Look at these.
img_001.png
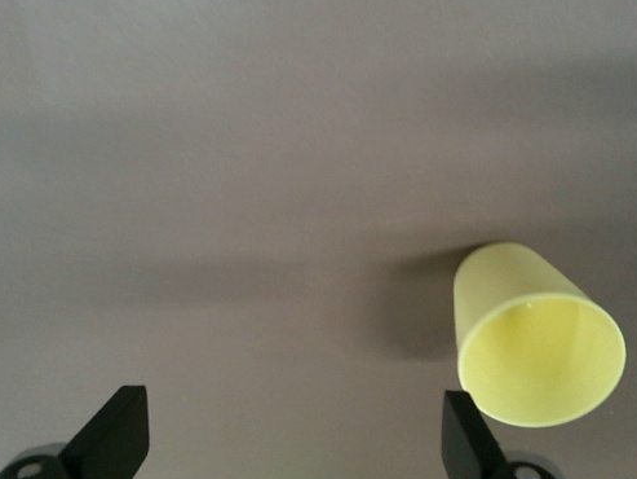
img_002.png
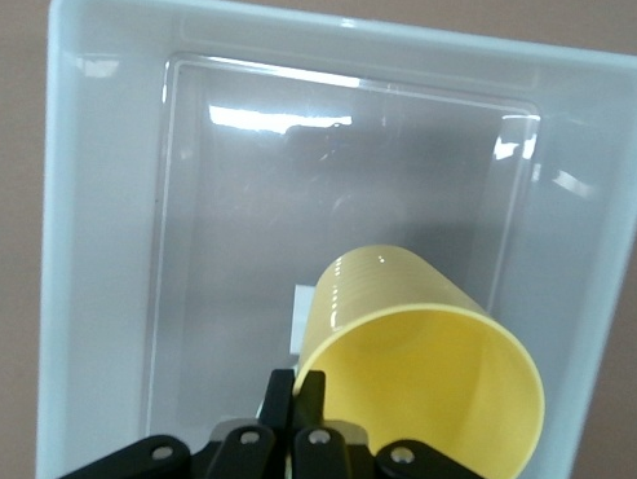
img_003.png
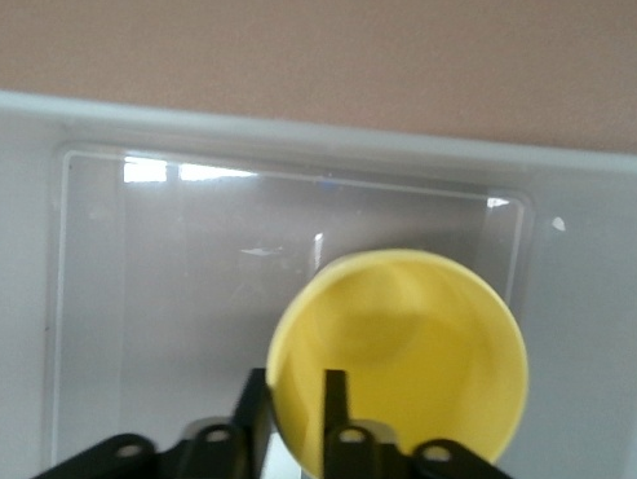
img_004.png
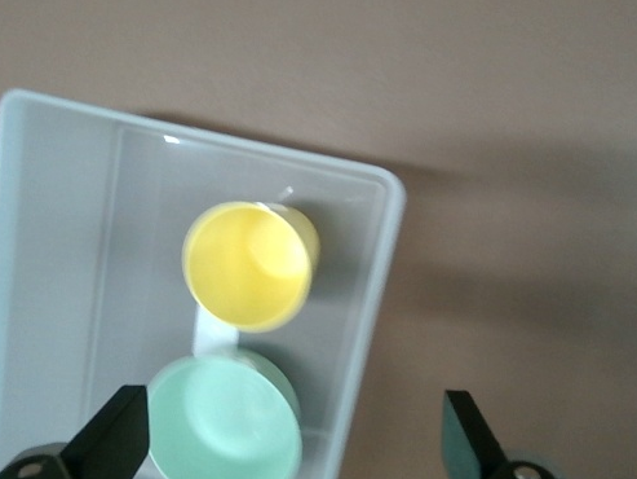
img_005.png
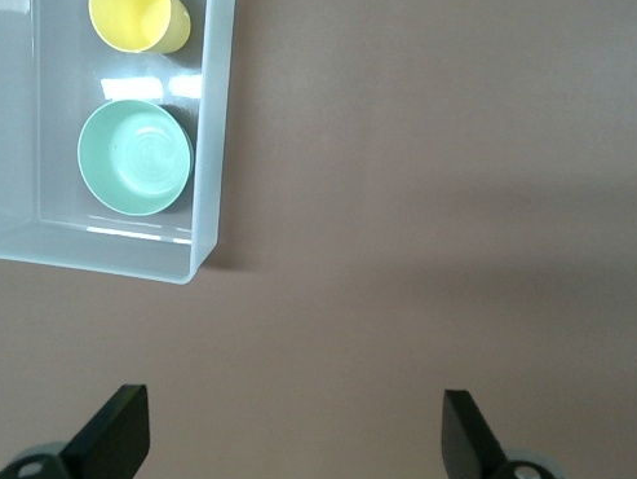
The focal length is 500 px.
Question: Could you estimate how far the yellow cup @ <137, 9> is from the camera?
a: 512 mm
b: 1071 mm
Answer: a

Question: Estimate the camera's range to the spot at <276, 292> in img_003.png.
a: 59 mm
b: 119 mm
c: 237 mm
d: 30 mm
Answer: c

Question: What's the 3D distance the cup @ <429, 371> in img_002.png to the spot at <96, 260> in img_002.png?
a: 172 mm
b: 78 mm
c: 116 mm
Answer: a

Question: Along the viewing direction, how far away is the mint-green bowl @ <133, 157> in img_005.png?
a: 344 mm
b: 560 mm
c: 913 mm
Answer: b

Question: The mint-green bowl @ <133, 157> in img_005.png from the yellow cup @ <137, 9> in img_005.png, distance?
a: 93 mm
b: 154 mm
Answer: b

